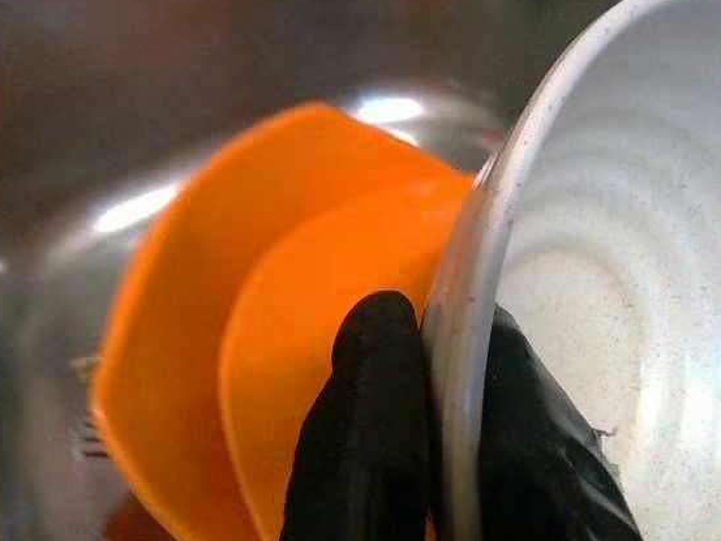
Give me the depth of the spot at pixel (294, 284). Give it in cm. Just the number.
21.2
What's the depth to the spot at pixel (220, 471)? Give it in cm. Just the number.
17.7
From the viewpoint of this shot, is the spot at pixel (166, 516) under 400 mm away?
yes
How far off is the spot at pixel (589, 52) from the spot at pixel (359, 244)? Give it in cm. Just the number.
15.8
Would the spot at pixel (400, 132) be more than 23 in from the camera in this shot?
no
